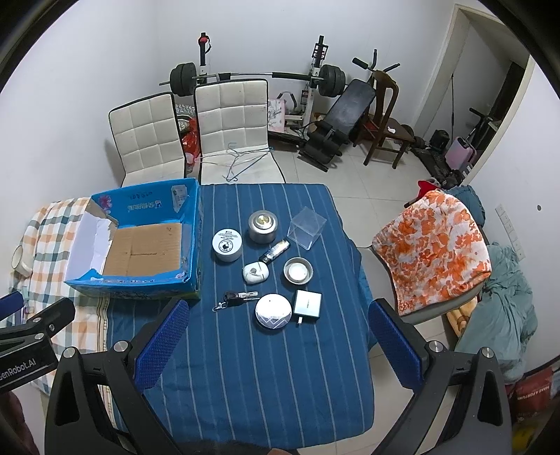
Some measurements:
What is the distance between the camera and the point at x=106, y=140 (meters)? Approximately 0.943 m.
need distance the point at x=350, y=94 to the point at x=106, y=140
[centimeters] Approximately 196.4 cm.
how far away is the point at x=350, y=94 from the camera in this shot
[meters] Approximately 1.545 m.
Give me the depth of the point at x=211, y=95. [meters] Approximately 0.915 m.
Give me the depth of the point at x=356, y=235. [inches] Approximately 58.6 in.
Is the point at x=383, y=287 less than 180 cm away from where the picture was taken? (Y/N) Y.
